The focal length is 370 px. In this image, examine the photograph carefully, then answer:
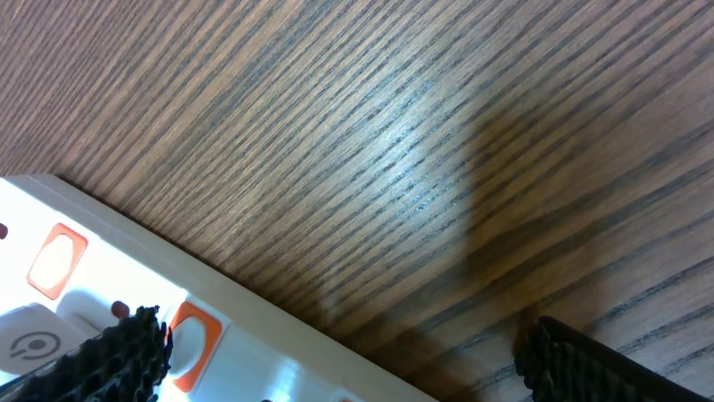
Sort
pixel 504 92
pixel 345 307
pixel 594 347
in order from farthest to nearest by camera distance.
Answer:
pixel 345 307 → pixel 504 92 → pixel 594 347

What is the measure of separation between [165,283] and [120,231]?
1.21 inches

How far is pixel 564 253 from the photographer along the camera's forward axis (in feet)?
0.315

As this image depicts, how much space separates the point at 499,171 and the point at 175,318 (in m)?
0.102

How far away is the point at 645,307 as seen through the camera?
9.2 centimetres

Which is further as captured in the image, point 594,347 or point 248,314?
point 248,314

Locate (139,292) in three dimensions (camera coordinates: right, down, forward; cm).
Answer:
(-6.6, 2.8, 11.1)

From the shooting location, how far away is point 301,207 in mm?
116

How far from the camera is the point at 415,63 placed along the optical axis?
101 mm

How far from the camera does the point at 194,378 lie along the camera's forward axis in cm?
10.4

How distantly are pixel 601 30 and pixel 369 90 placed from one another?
2.31 inches

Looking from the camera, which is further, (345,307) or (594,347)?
(345,307)

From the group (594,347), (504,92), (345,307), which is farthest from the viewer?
(345,307)

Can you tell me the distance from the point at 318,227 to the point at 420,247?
0.105 ft

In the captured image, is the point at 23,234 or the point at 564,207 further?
the point at 23,234

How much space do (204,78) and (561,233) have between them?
0.387 feet

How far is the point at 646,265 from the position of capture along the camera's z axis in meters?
0.091

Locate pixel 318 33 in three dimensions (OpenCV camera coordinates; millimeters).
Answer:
(-11, -50, 108)

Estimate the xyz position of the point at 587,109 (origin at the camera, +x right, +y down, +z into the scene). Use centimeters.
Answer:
(5.7, -2.3, 9.1)

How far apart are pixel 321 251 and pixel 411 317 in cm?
3.4

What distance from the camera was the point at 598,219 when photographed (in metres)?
0.093

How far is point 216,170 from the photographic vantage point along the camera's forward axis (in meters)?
0.124

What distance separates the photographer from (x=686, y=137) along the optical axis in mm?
86
